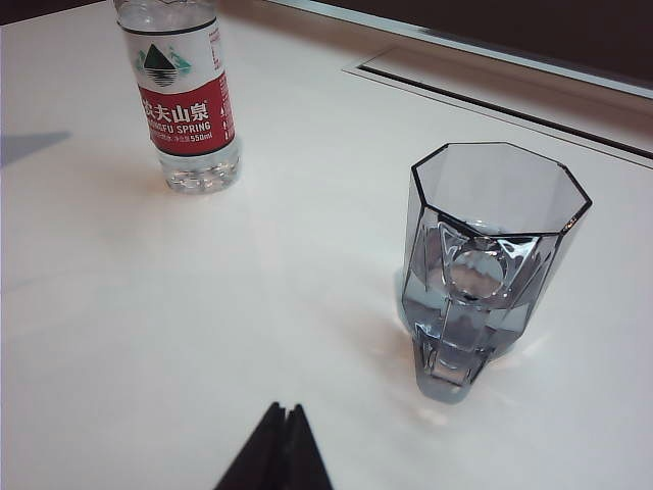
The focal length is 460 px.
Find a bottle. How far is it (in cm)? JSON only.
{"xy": [173, 36], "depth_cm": 30.3}
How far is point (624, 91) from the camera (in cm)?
53.8
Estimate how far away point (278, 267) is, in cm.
32.3
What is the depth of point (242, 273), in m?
0.32
